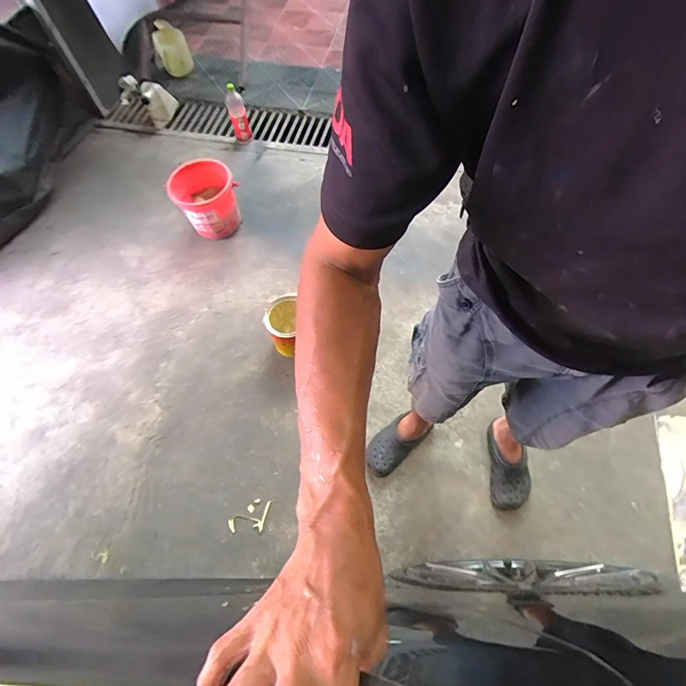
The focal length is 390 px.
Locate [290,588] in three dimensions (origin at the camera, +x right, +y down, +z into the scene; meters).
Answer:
(-0.036, 0.169, 0.270)

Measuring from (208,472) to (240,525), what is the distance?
7.60 inches

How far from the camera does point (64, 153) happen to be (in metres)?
1.972

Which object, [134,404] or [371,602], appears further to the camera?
[134,404]

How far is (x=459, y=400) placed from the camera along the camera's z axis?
0.750m

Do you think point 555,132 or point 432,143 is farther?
point 432,143

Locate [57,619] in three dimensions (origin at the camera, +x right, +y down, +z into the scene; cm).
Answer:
(-45.6, 44.1, 62.8)

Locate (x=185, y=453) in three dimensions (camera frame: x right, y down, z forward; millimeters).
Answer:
(-511, 358, 1277)

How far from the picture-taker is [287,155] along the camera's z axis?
6.596ft

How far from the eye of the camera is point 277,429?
1259 millimetres

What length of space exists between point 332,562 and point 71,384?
149.3 centimetres

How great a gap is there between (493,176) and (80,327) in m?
1.657

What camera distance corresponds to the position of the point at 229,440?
1289 mm

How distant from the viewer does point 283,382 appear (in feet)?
4.387

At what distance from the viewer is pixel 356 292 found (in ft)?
1.145

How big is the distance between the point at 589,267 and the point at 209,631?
28.01 inches

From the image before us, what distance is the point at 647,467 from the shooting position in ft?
3.945

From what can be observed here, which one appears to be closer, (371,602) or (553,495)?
(371,602)

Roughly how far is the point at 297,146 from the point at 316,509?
2099 millimetres

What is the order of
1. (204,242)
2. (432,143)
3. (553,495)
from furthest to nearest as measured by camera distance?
(204,242) > (553,495) > (432,143)

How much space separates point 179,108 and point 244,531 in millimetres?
2473

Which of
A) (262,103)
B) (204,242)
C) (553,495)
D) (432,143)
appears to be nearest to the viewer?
(432,143)

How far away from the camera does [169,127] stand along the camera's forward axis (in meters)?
2.229
